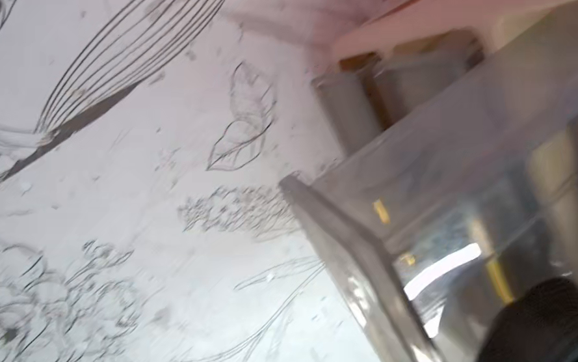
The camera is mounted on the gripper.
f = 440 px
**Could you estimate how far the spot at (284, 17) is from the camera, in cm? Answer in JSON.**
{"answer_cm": 28.3}

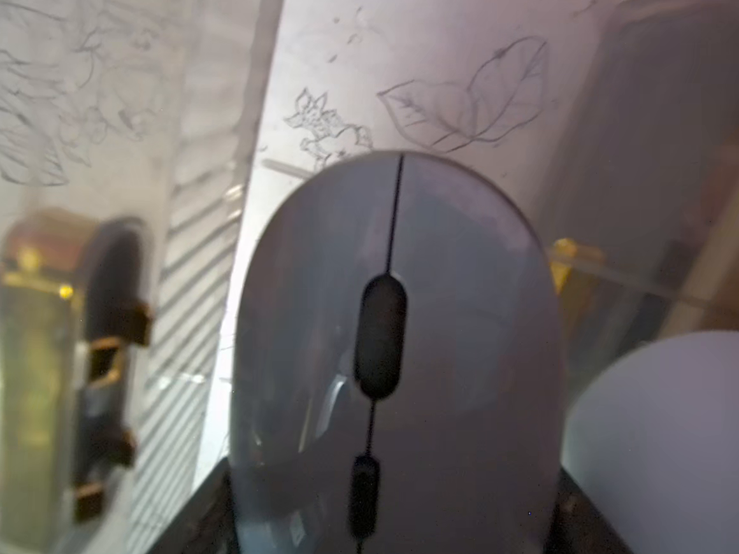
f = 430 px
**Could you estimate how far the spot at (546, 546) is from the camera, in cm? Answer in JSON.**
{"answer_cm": 8.3}

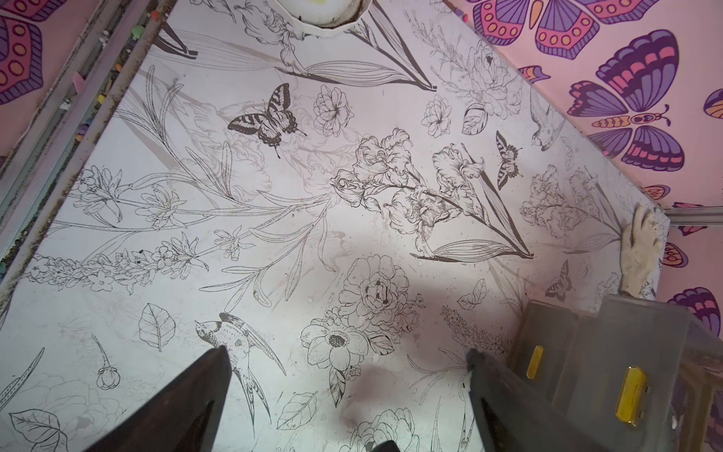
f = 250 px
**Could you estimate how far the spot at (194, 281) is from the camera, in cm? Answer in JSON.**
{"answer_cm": 28.4}

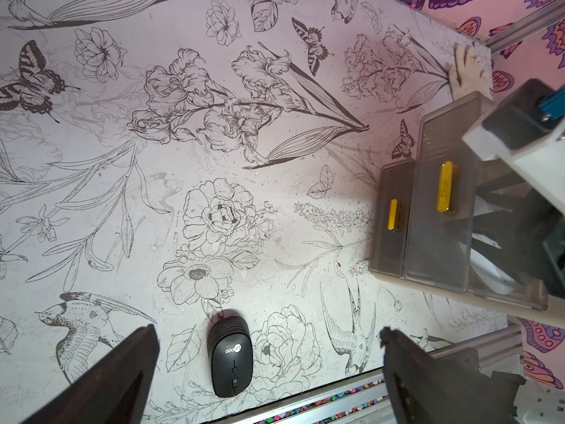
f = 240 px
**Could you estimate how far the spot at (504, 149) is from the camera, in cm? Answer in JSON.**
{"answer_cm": 18.3}

